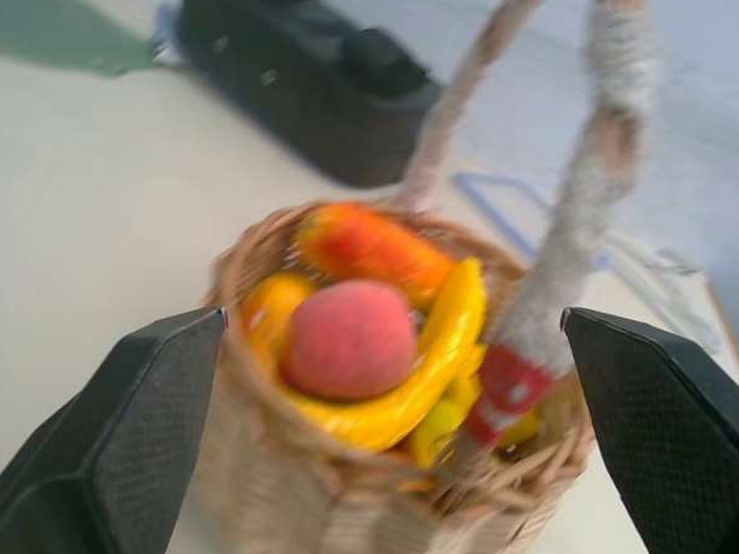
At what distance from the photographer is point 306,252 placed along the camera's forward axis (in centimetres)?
26.7

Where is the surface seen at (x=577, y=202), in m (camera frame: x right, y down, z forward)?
(0.049, -0.017, 0.115)

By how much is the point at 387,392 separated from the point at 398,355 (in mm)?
17

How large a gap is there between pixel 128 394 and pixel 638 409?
0.075m

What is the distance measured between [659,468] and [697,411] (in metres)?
0.012

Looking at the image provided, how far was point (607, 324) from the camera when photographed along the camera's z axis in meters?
0.087

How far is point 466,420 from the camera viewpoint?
142mm

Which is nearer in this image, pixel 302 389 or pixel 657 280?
pixel 302 389

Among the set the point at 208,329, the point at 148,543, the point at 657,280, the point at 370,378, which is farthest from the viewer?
the point at 657,280

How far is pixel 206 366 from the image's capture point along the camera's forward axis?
0.091 metres

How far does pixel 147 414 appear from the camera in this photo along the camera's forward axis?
6.5cm

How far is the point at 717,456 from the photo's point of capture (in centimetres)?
6.1

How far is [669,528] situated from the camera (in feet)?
0.221

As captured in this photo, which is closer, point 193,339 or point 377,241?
point 193,339

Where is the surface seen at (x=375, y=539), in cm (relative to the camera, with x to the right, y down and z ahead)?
(0.2, 9.5, 17.3)

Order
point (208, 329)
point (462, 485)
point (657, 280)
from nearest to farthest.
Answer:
point (208, 329)
point (462, 485)
point (657, 280)

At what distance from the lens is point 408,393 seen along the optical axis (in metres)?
0.218

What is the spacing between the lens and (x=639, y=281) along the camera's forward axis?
675 millimetres

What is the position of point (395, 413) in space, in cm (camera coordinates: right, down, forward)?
(1.1, 5.9, 20.9)

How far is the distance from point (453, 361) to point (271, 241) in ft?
0.369

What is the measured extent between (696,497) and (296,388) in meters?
0.165

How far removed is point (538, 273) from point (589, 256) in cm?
1.2

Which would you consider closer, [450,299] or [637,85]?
[637,85]
